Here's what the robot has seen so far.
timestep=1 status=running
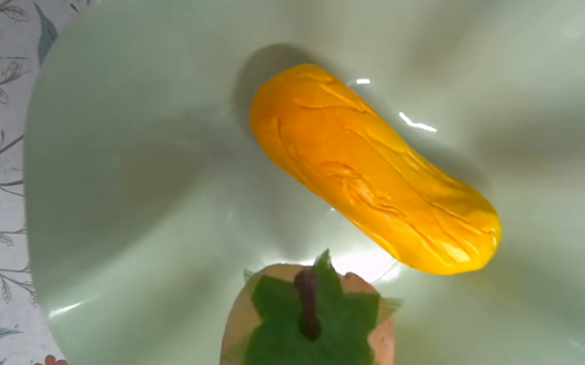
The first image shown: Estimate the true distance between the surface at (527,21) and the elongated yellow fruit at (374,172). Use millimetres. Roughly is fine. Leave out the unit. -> 74
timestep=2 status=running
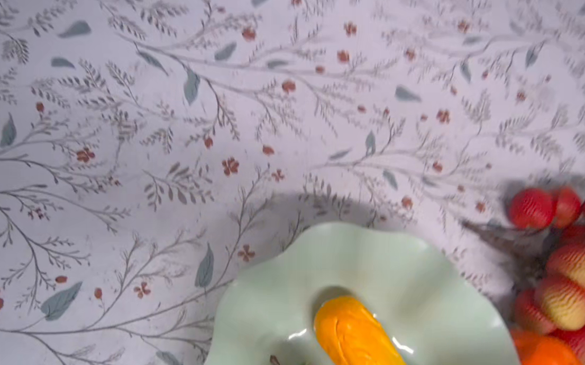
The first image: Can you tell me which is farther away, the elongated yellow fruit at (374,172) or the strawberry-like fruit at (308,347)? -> elongated yellow fruit
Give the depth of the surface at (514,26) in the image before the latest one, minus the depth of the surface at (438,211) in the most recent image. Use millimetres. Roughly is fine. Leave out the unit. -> -214
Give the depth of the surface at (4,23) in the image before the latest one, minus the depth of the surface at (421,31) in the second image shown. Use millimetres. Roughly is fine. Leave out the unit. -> -261
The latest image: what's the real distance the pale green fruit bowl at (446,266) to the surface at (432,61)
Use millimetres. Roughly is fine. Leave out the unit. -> 246
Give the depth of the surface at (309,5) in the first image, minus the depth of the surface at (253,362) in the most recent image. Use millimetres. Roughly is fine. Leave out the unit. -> -111
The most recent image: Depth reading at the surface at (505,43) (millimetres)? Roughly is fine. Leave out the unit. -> 440
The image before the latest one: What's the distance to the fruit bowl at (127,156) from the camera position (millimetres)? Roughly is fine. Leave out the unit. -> 139
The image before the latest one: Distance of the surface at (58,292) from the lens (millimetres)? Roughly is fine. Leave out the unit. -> 129
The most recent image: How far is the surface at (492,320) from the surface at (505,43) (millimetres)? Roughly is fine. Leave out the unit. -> 337
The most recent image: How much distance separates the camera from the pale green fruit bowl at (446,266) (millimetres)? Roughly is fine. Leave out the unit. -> 269
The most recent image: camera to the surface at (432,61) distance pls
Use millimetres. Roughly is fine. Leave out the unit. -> 416
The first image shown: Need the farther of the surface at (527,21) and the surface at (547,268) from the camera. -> surface at (547,268)
